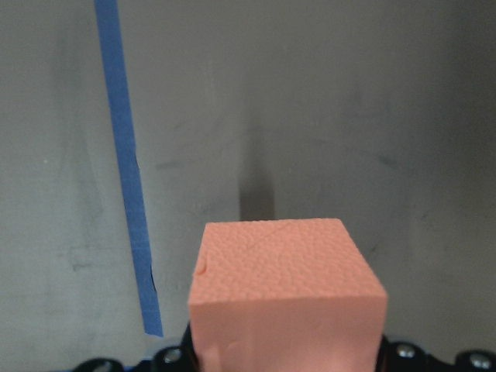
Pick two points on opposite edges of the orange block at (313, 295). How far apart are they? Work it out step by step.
Real span ≈ 5.7 cm
Edges: (190, 295), (386, 295)
Span in pixels = 386 − 190 = 196 px
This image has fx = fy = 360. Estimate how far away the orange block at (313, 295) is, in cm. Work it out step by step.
Distance from the camera = focal length × real span / span in pixels = 360 × 5.7 / 196 = 10.5 cm
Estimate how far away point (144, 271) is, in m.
0.20
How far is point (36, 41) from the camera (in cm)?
16.4
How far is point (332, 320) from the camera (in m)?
0.10
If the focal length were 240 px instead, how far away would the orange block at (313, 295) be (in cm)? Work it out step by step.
Distance from the camera = focal length × real span / span in pixels = 240 × 5.7 / 196 = 7.0 cm
